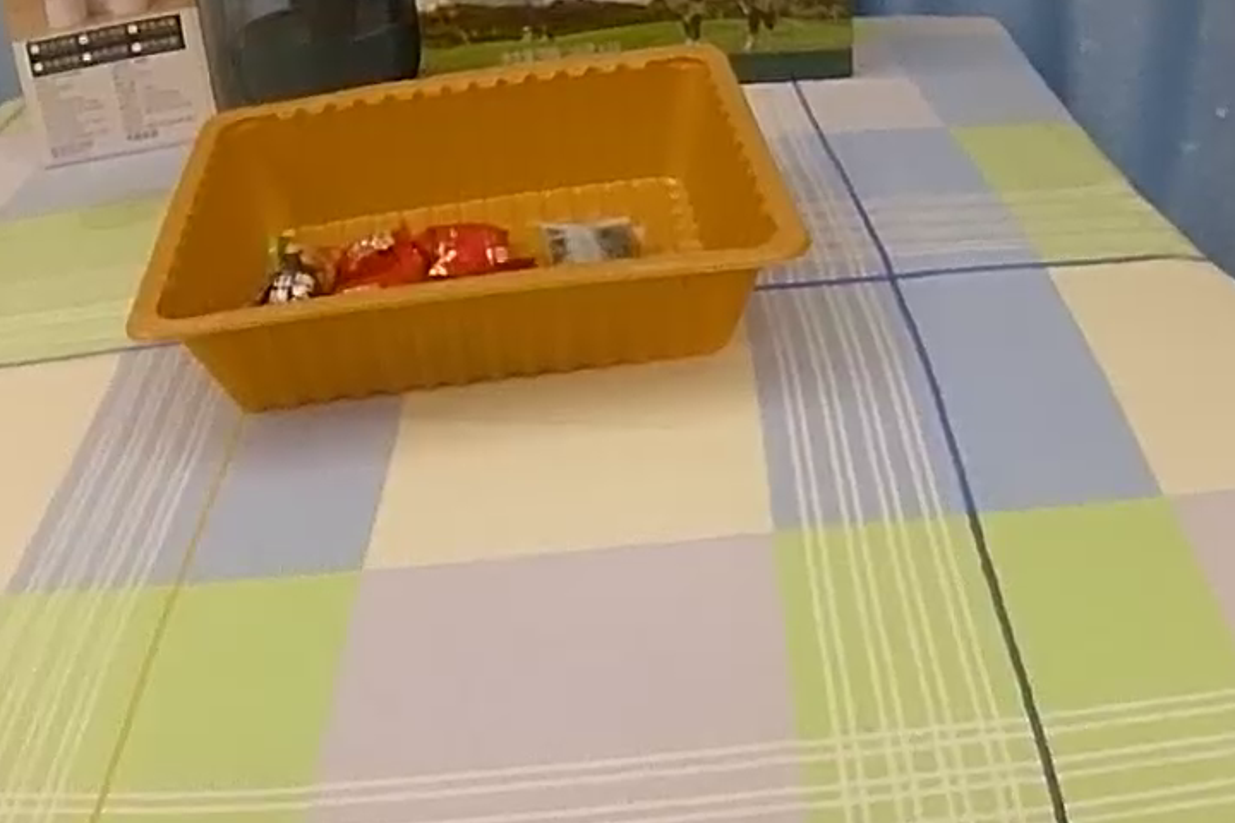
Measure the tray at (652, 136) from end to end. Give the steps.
True size ≈ 27.3 cm
Edges: (150, 266), (785, 187)
Size in the image = √((785 - 150)² + (266 - 187)²) = 640 px
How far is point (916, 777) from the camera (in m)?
0.37
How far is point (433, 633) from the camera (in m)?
0.43
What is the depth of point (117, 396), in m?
0.56
